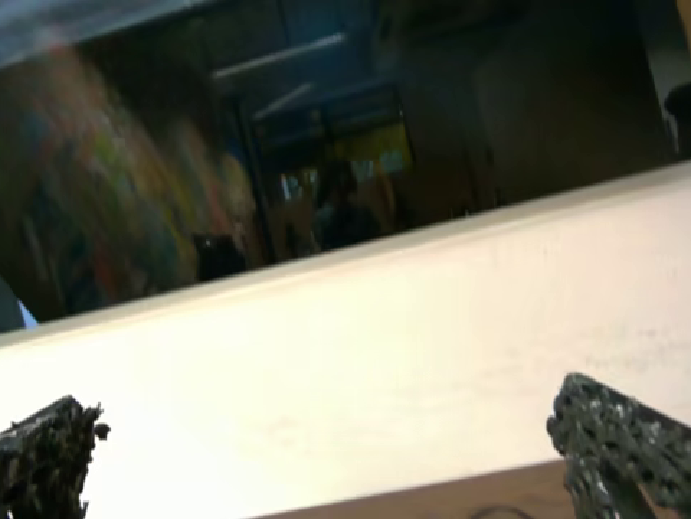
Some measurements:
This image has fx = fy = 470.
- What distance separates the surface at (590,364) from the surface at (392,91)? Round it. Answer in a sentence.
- The distance of the surface at (590,364) from the surface at (392,91) is about 20 in.
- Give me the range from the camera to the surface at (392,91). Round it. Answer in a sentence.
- The surface at (392,91) has a depth from the camera of 29 in.
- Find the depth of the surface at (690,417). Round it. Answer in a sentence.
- By my estimate, the surface at (690,417) is 28 in from the camera.
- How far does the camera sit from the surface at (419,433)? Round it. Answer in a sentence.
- From where the picture was taken, the surface at (419,433) is about 28 in away.
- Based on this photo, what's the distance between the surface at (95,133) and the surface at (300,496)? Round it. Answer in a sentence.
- The surface at (95,133) and the surface at (300,496) are 27 in apart.
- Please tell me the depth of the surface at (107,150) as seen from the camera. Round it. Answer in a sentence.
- The camera sees the surface at (107,150) at a depth of 30 in.
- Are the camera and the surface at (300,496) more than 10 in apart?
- Yes
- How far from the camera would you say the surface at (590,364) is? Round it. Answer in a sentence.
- The camera is separated from the surface at (590,364) by 28 in.
